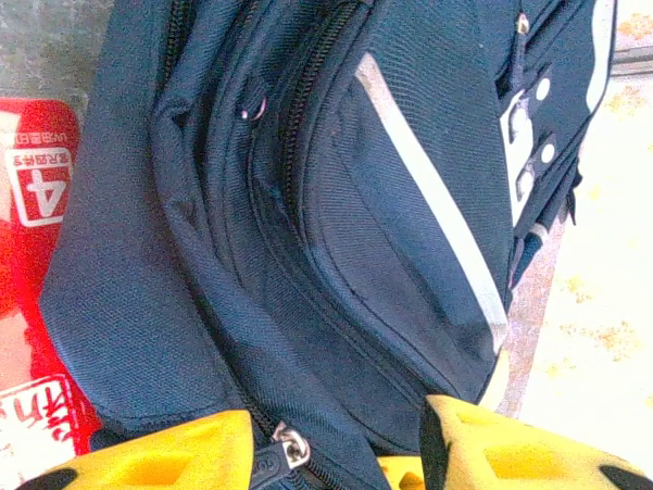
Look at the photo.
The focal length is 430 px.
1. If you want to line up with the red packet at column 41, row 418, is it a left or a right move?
left
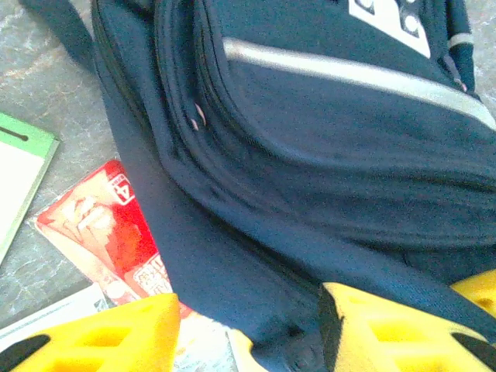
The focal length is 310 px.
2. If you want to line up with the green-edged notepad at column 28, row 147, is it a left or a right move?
left
